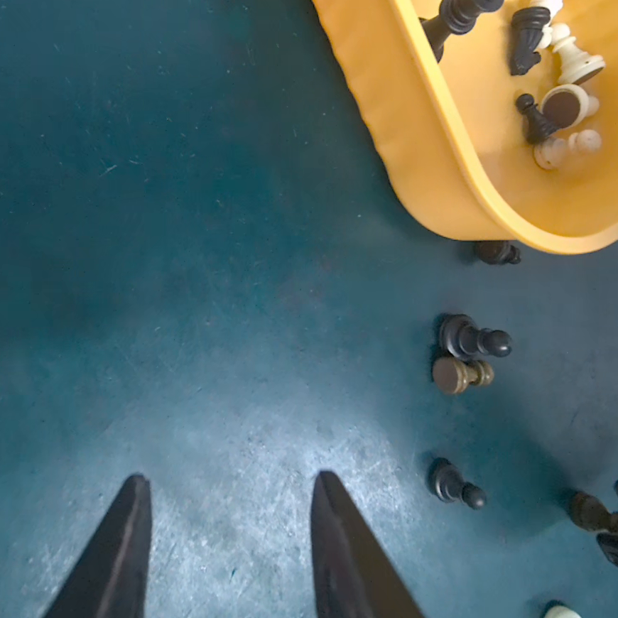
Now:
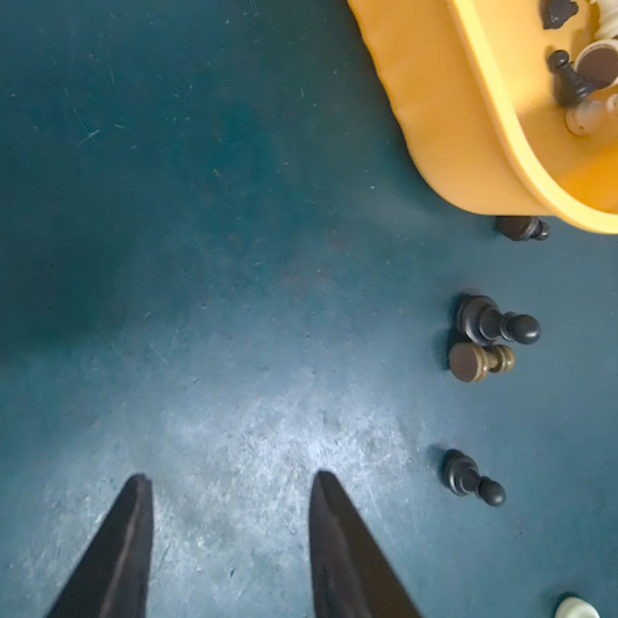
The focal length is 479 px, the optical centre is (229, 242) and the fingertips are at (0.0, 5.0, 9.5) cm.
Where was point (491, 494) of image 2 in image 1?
[473, 498]
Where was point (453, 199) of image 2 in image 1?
[429, 226]
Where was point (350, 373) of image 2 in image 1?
[341, 385]
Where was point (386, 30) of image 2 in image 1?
[367, 77]
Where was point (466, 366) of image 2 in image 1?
[448, 379]
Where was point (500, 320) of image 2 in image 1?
[476, 335]
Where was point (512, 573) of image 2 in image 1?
[499, 579]
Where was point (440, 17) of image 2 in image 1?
[408, 66]
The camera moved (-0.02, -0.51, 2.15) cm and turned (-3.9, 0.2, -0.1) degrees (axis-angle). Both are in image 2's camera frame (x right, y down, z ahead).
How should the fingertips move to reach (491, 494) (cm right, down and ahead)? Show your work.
Same point in image 1: (473, 498)
Lens distortion: small
With the camera's turn undone = (473, 498) rotated by (3.9, -0.2, 0.1) degrees = (463, 458)
Shift in y = 458 - 494 = -36 px
Pixels from centre = 458 - 242 = 216 px
Depth = (focal length * move down - pixels from centre * move ahead) / shift = (479 * (-0.51) - 216 * 2.15) / (-36) = (-244.29 - 464.4) / (-36) = -708.69 / (-36) = 19.7 cm
Right of the camera: about 10.8 cm
Down from the camera: about 9.8 cm
From the fingertips = (right, down, depth) - fingertips = (10.8, 9.8, 19.7) - (0.0, 5.0, 9.5) = (10.8, 4.8, 10.2) cm
Would the fingertips close on that exact spot? no
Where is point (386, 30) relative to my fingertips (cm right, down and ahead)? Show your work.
Same point in image 1: (367, 77)
Lens distortion: small
With the camera's turn undone = (367, 77) rotated by (3.9, -0.2, 0.1) degrees = (369, 40)
Shift in x = 369 - 386 = -17 px
Pixels from centre = 369 - 229 = 140 px
Depth = (focal length * move right - pixels from centre * move ahead) / shift = (479 * (-0.02) - 140 * 2.15) / (-17) = (-9.58 - 301) / (-17) = -310.58 / (-17) = 18.3 cm
Right of the camera: about 6.0 cm
Down from the camera: about -7.6 cm
From the fingertips = (right, down, depth) - fingertips = (6.0, -7.6, 18.3) - (0.0, 5.0, 9.5) = (6.0, -12.6, 8.8) cm
Would the fingertips close on that exact spot? no
